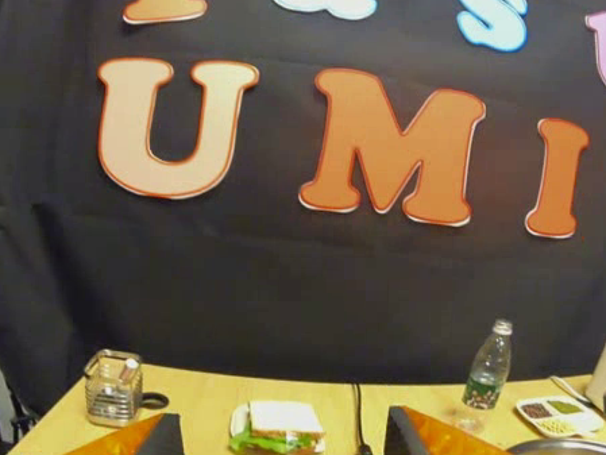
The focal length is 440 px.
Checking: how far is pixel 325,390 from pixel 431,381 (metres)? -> ~0.28 m
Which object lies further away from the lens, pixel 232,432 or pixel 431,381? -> Pixel 431,381
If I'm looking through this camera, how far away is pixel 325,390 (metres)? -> ~0.79 m
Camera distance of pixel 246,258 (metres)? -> ~0.86 m
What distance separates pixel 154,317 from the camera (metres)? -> ~0.87 m
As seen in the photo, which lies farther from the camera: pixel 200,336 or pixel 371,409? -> Pixel 200,336
